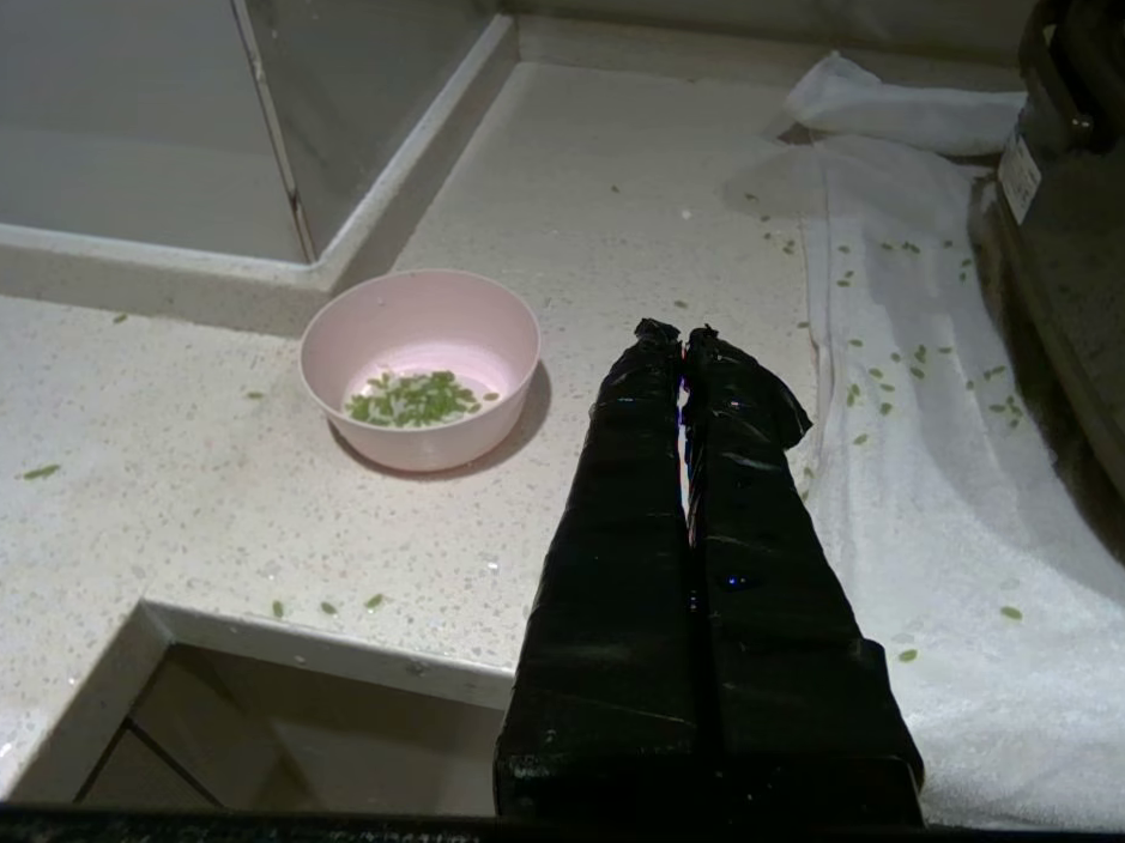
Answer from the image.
How wide is the small pink bowl from the gripper's point of view?
11.8 centimetres

Depth estimate for the small pink bowl, please.
44.1 centimetres

